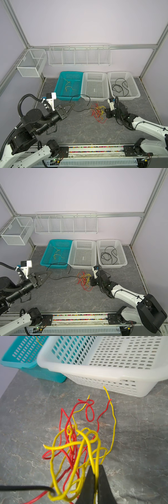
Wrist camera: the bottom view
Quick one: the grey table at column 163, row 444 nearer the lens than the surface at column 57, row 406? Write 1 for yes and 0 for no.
1
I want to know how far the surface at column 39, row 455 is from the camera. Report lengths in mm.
272 millimetres
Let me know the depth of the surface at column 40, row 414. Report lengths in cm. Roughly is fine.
33 centimetres
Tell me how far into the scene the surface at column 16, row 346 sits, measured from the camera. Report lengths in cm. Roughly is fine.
38 centimetres
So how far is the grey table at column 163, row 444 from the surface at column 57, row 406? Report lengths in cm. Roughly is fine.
28 centimetres
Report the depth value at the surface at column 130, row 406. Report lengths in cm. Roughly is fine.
19 centimetres
